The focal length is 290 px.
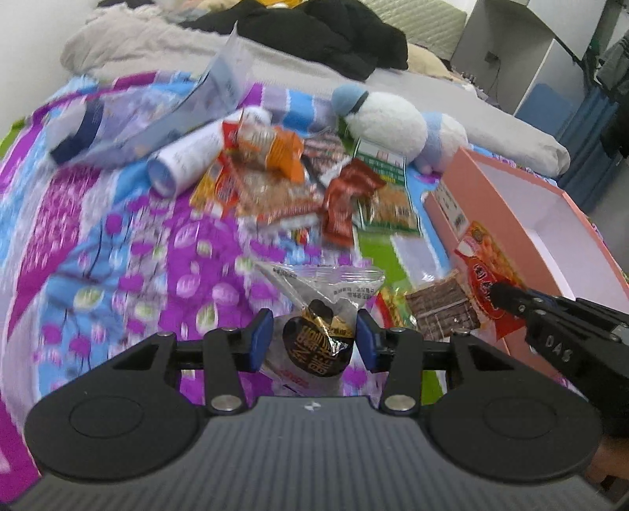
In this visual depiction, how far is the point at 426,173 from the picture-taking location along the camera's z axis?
501mm

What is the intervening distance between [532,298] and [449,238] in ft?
0.719

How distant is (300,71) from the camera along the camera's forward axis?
0.545 m

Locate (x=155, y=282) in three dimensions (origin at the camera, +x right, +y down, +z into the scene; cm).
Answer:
(-14.2, 3.1, 23.5)

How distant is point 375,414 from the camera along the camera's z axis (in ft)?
0.185

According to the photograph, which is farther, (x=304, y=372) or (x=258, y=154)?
(x=258, y=154)

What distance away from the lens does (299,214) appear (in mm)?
344

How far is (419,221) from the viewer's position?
15.73 inches

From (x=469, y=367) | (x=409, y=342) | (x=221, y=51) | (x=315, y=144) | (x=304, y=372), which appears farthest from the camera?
(x=315, y=144)

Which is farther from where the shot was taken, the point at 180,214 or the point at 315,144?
the point at 315,144

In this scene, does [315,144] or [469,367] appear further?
[315,144]

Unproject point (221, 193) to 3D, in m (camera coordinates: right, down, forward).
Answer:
(-0.108, -0.062, 0.325)

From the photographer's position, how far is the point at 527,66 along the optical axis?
53.26 inches

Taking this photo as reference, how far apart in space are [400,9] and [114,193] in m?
1.953

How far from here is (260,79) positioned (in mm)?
474

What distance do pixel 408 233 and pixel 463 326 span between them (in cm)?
18.8

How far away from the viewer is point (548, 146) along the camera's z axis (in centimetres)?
82.7

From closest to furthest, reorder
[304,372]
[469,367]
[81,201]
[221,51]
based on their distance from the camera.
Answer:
[469,367] → [304,372] → [81,201] → [221,51]

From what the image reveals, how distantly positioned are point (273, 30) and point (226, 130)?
409 millimetres

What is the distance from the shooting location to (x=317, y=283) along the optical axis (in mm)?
146

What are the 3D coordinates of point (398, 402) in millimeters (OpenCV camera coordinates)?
(20, 36, 60)

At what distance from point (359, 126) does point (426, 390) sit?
0.390m

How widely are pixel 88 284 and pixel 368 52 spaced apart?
0.900m
